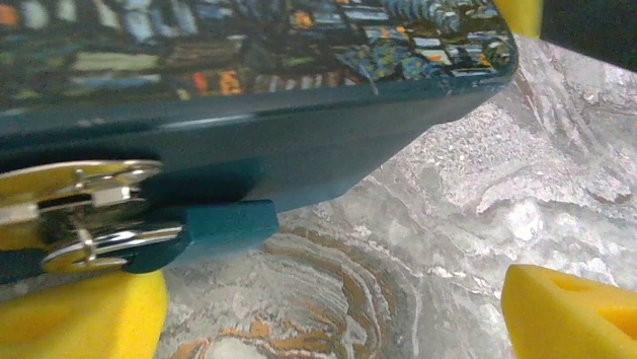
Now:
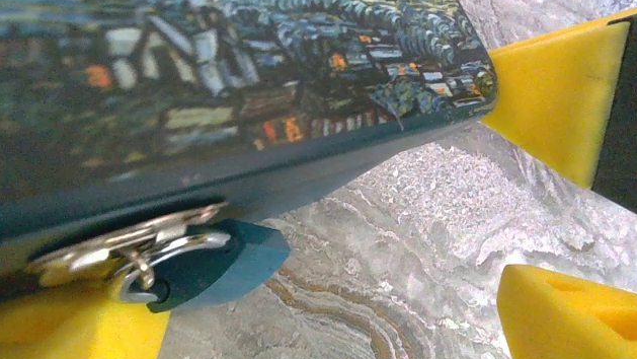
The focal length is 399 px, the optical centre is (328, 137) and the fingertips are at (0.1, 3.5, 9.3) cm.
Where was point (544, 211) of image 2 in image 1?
[565, 160]
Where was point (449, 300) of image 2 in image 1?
[441, 248]
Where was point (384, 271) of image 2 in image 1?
[361, 215]
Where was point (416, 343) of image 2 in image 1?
[398, 290]
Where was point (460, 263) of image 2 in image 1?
[456, 210]
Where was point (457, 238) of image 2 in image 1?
[453, 185]
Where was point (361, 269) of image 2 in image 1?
[333, 212]
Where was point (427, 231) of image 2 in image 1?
[416, 177]
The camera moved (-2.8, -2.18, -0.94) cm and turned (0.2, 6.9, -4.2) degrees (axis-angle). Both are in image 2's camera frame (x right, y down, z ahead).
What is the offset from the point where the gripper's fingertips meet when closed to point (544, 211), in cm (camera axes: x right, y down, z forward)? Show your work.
Same point in image 1: (565, 160)
Lens distortion: small
With the camera's turn undone = (565, 160) rotated by (-0.2, -6.9, 4.2) degrees = (502, 175)
Parallax in x = 502 - 544 = -42 px
Pixels from centre = 502 - 328 = 174 px
Depth = (focal length * move right - pixels from centre * move ahead) / parallax = (399 * (-2.8) - 174 * (-0.94)) / (-42) = (-1117.2 - (-163.56)) / (-42) = -953.64 / (-42) = 22.7 cm
Right of the camera ~ 12.4 cm
Down from the camera ~ 4.3 cm
Offset = (right, down, depth) - fingertips = (12.4, 4.3, 22.7) - (0.1, 3.5, 9.3) = (12.3, 0.8, 13.4) cm
Between the fingers? no
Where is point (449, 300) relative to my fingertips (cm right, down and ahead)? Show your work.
Same point in image 1: (441, 248)
Lens distortion: small
With the camera's turn undone = (441, 248) rotated by (-0.2, -6.9, 4.2) degrees = (383, 253)
Parallax in x = 383 - 449 = -66 px
Pixels from centre = 383 - 328 = 55 px
Depth = (focal length * move right - pixels from centre * move ahead) / parallax = (399 * (-2.8) - 55 * (-0.94)) / (-66) = (-1117.2 - (-51.7)) / (-66) = -1065.5 / (-66) = 16.1 cm
Right of the camera = (x - centre x) * depth / focal length = (449 - 328) * 16.1 / 399 = 4.9 cm
Down from the camera = (y - centre y) * depth / focal length = (300 - 137) * 16.1 / 399 = 6.6 cm
Offset = (right, down, depth) - fingertips = (4.9, 6.6, 16.1) - (0.1, 3.5, 9.3) = (4.8, 3.1, 6.8) cm
Between the fingers? no
